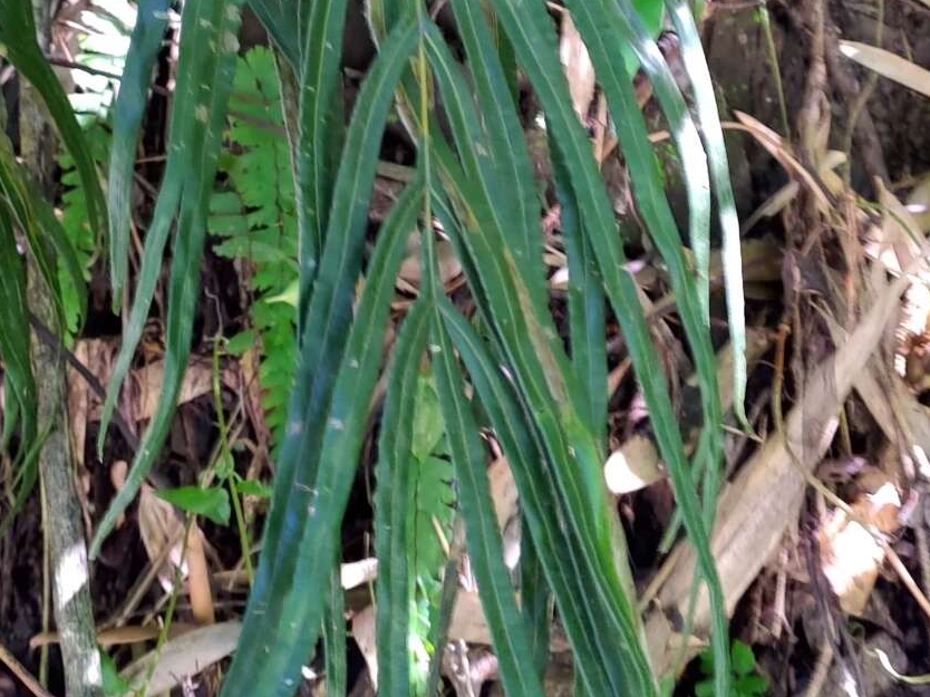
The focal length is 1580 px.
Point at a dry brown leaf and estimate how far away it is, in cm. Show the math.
Position in the image: (764, 499)
Opposite edges: (655, 673), (892, 56)
Span in pixels = sqrt((892 - 655)**2 + (673 - 56)**2) = 661 px
True span ~ 21.6 cm
Depth = focal length * true span / span in pixels = 1580 * 21.6 / 661 = 51.6 cm
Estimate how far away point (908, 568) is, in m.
0.526
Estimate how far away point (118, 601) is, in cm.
51.0
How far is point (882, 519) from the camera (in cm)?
52.1
